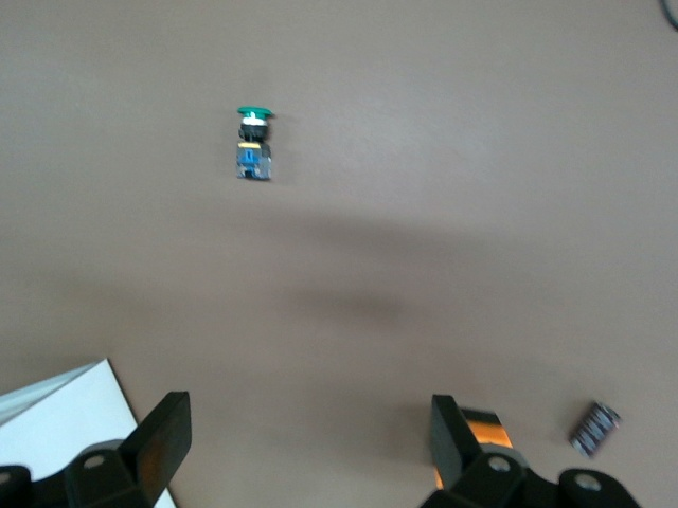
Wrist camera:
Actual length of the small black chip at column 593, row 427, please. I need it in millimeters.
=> 66
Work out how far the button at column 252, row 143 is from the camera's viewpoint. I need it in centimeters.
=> 45.6
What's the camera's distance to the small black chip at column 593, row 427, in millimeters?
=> 491
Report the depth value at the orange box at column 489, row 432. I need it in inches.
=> 19.0
